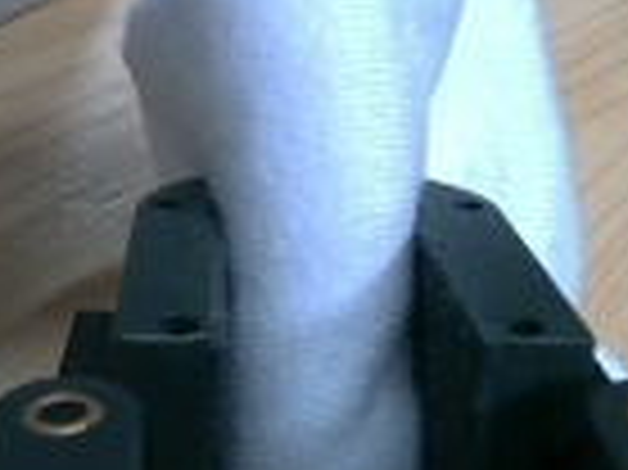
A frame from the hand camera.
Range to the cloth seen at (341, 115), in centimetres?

9.4 centimetres.

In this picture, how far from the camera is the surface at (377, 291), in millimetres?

93 millimetres.

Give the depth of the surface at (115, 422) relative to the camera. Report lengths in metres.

0.068 metres.

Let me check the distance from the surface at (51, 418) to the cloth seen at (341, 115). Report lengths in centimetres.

4.1 centimetres.

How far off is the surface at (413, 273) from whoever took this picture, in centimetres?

9.5 centimetres.

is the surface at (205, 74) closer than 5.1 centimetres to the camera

No.

